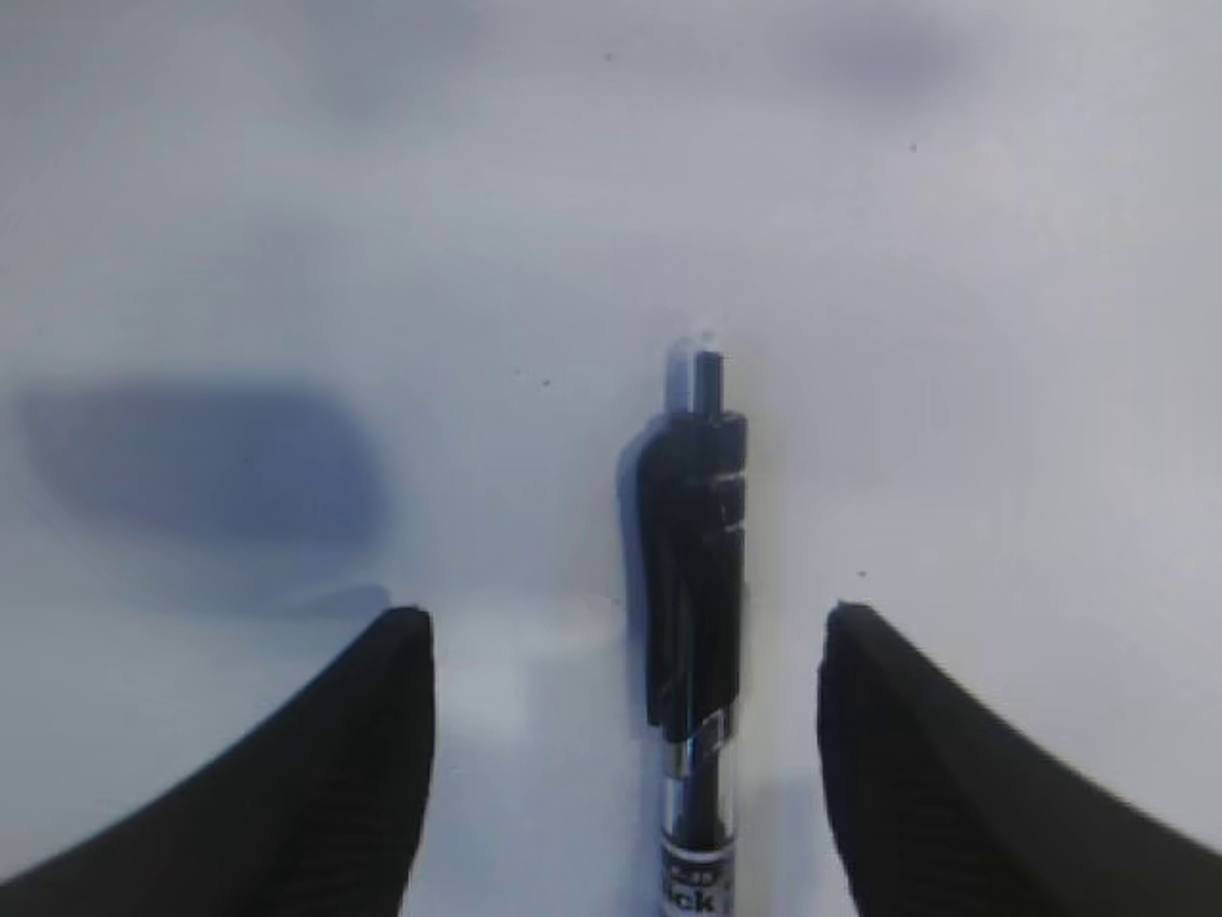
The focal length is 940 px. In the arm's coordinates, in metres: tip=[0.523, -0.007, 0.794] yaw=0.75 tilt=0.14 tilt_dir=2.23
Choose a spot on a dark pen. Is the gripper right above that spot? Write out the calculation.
Dark pen: pixel (690, 472)
Where the gripper would land: (625, 609)
Gap right in the image ≈ 0.008 m
Gap up in the image ≈ 0.022 m
Image right, in the arm's axes = (cos(yaw), sin(yaw)) = (cos(0.75), sin(0.75)) = (0.732, 0.682)
Image up, in the arm's axes = (-sin(yaw), cos(yaw)) = (-0.682, 0.732)
Move = gap right · image right + gap up · image up = 0.008 · (0.732, 0.682) + 0.022 · (-0.682, 0.732) = (-0.009, 0.022) m
Target = tip + move = (0.523, -0.007) + (-0.009, 0.022) = (0.514, 0.015) m
Length of the move = √((-0.009)² + 0.022²) = 0.024 m
Lined up (within 0.02 m)? 0.024 ≥ 0.02, so no
